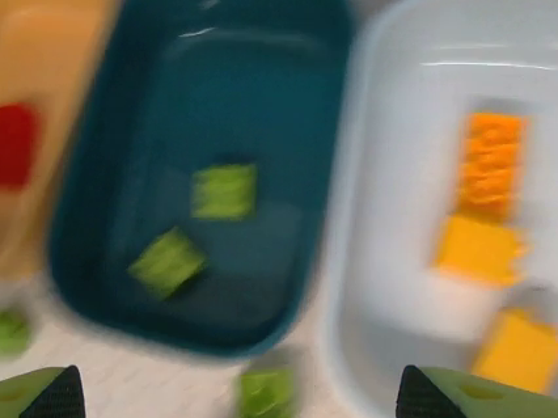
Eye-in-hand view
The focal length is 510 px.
Operator: Up or down: which image direction moves the gripper toward the orange-yellow bin @ 8,26? Format: JSON
Robot: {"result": "up"}
Operator: Which horizontal direction does the white bin @ 401,144 take toward the dark teal bin @ 204,80 in this image, right or left? Format: JSON
Robot: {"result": "left"}
Operator: To get to the white bin @ 401,144, what vertical direction in the photo does the dark teal bin @ 204,80 need to move in? Format: JSON
Robot: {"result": "down"}
Operator: As seen in the picture, which way should the gripper move horizontally to make room between itself and the orange-yellow bin @ 8,26? Format: JSON
Robot: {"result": "right"}
